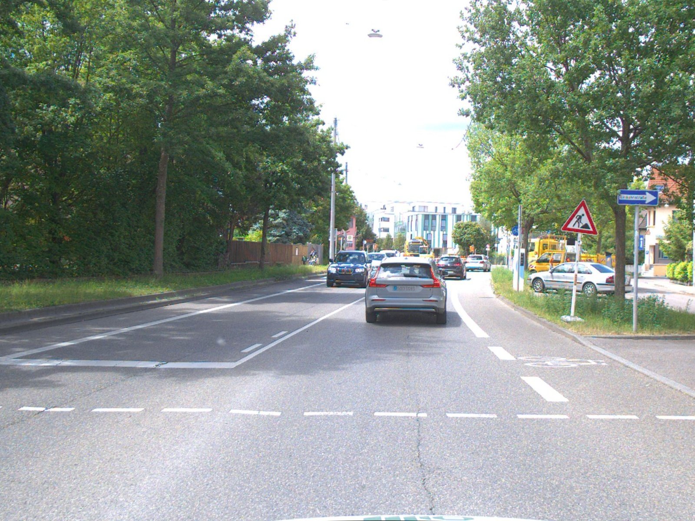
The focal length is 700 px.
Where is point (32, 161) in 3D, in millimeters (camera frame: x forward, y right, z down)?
(23308, -10228, -3079)

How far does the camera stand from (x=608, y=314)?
15159mm

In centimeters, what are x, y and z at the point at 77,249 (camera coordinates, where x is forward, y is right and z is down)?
(2653, -1001, -40)

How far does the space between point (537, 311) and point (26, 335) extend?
465 inches

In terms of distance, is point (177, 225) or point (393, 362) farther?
point (177, 225)

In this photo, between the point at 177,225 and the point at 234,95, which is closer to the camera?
the point at 234,95

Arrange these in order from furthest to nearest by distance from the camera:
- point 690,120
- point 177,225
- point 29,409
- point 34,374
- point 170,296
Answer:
1. point 177,225
2. point 170,296
3. point 690,120
4. point 34,374
5. point 29,409

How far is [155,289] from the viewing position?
21848mm

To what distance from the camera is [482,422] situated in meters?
6.59

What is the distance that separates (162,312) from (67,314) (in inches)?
108

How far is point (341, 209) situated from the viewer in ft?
218

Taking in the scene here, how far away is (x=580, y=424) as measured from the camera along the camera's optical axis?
644 centimetres

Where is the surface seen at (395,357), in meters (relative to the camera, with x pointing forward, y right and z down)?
(10.70, 0.74, 1.41)

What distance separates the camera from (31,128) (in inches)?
907

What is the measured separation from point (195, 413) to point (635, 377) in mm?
5645

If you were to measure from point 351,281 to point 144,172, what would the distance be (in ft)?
34.2

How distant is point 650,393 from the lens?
7.91 meters

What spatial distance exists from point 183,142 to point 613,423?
19007 millimetres

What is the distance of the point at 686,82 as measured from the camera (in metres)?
13.6

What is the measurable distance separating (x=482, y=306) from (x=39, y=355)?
13.7 meters

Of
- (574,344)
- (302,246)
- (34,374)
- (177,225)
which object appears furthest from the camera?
(302,246)

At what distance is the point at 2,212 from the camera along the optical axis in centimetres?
2296

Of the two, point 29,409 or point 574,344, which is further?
point 574,344
